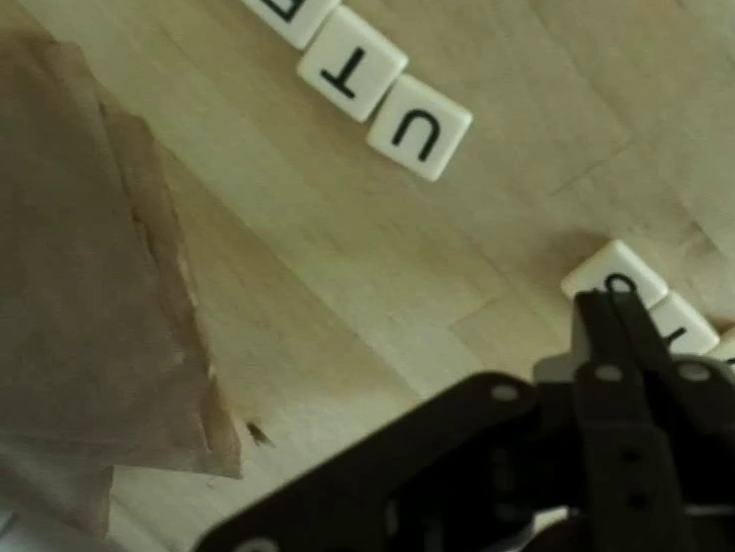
- How far is the spot at x=10, y=280 away from the spot at x=560, y=266? Report lengths in cm. Just the number.
= 16.0
- Out of the spot at x=10, y=280 and the spot at x=586, y=244, which is closer in?
= spot at x=586, y=244
- Pick the farther one: the spot at x=579, y=194 or the spot at x=95, y=200.
= spot at x=95, y=200
